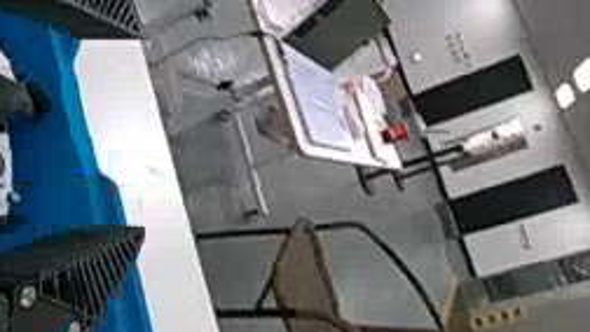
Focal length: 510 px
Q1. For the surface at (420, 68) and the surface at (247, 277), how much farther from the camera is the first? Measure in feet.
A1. 21.9 feet

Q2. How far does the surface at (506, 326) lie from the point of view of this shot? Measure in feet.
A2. 23.8 feet

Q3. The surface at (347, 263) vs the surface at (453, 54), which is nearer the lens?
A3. the surface at (347, 263)

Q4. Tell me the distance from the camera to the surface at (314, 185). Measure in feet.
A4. 11.9 feet

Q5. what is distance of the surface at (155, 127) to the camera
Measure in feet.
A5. 1.6 feet

